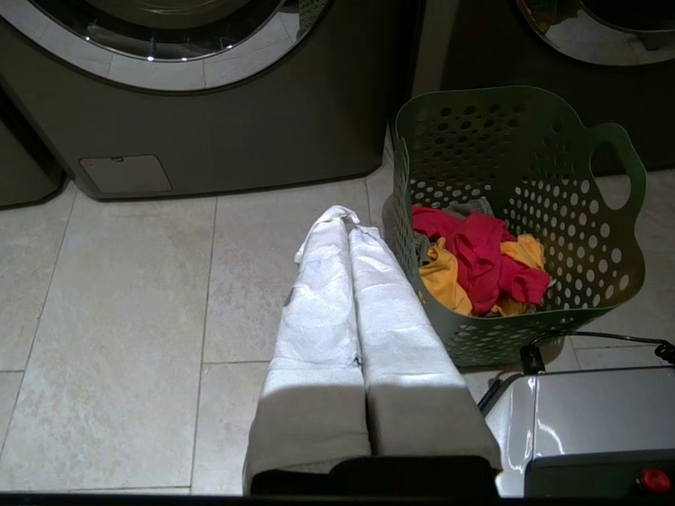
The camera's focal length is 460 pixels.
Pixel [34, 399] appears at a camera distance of 0.752 m.
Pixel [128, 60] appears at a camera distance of 0.675 m.
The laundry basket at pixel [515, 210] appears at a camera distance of 0.839 m.
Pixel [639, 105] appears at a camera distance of 0.853 m.
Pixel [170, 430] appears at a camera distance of 0.732 m.
